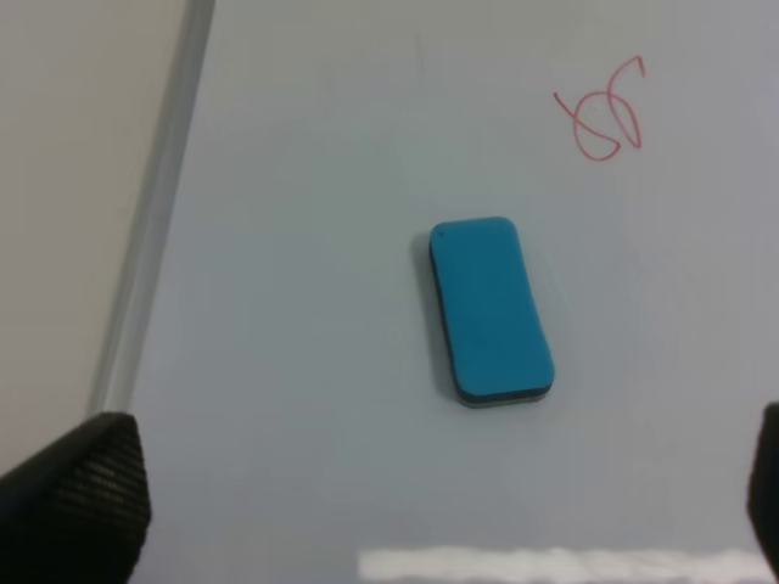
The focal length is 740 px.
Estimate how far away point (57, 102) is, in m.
0.499
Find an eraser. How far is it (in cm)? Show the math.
Location: (489, 310)
Opposite edges: (473, 219), (509, 403)
Apparent span = √((509 − 473)² + (403 − 219)²) = 187 px
Actual span ≈ 10.5 cm
Distance from the camera = focal length × actual span ÷ apparent span = 740 × 10.5 ÷ 187 = 41.6 cm
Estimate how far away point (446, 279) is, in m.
0.392
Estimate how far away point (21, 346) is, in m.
0.394
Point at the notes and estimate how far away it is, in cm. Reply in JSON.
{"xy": [603, 112], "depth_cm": 46.0}
